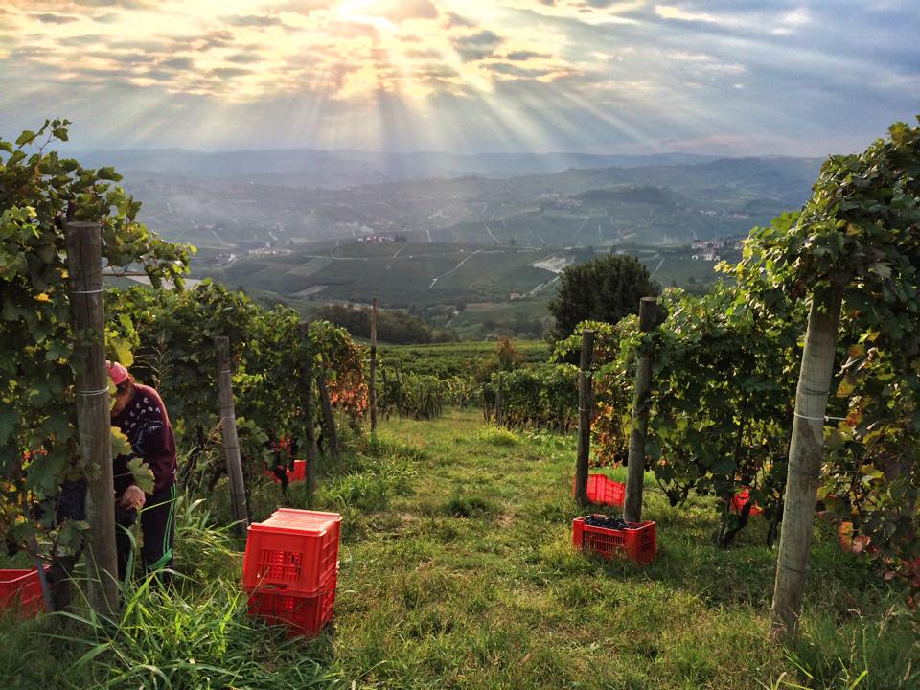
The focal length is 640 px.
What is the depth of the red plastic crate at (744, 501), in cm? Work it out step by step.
Endpoints: (730, 507), (762, 507)
Real size ≈ 30.4 cm
Apparent size = 762 - 730 = 32 px
Depth = focal length · real size / apparent size = 640 · 30.4 / 32 = 608.0 cm
